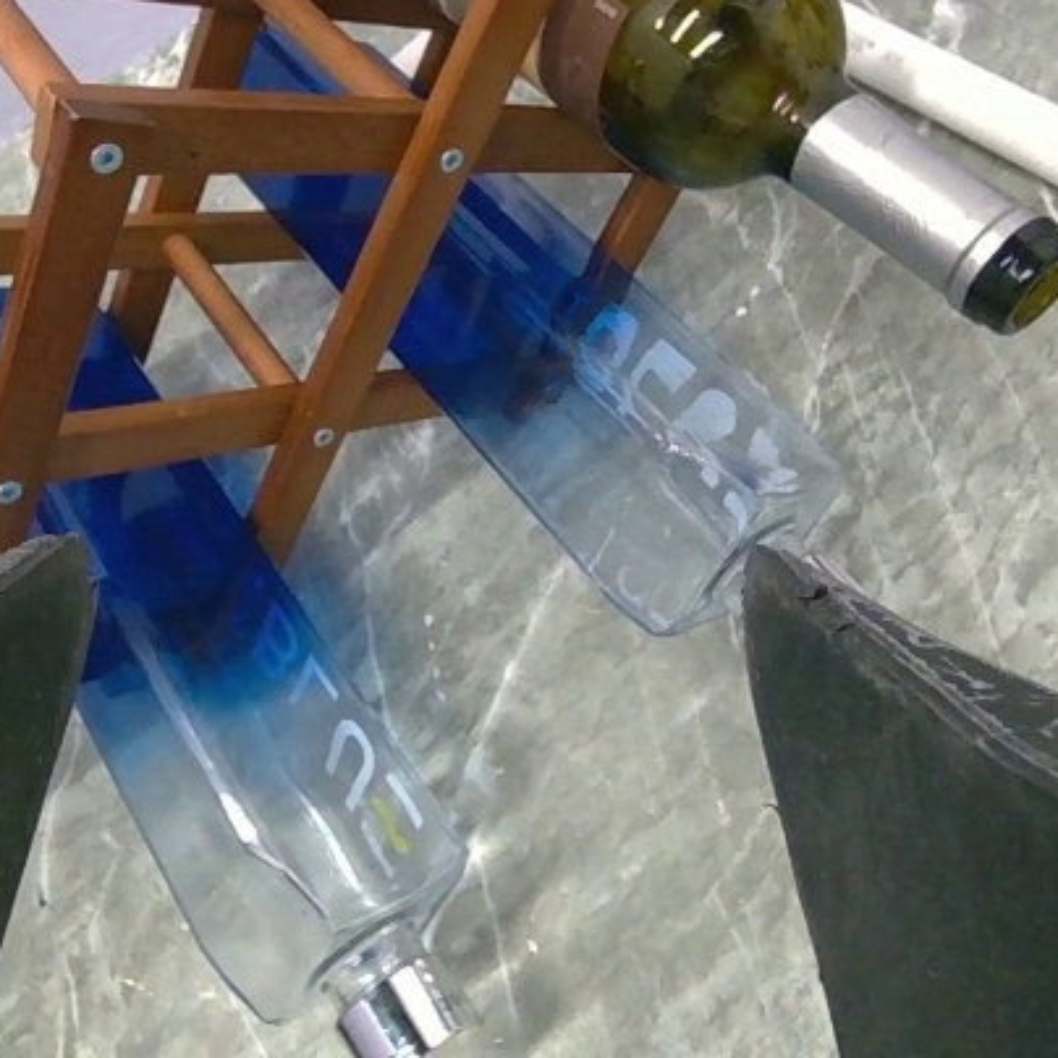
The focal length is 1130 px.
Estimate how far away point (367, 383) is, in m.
0.371
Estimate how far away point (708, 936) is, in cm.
35.4
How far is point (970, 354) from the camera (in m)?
0.419
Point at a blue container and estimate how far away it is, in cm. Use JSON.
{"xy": [669, 470], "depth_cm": 31.8}
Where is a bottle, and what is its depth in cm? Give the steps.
Position in the image: (297, 828)
Edges: (140, 830), (358, 694)
Apparent size = √((358 − 140)² + (830 − 694)²) = 257 px
Physical size ≈ 7.5 cm
Depth = focal length × physical size ÷ apparent size = 1130 × 7.5 ÷ 257 = 33.0 cm
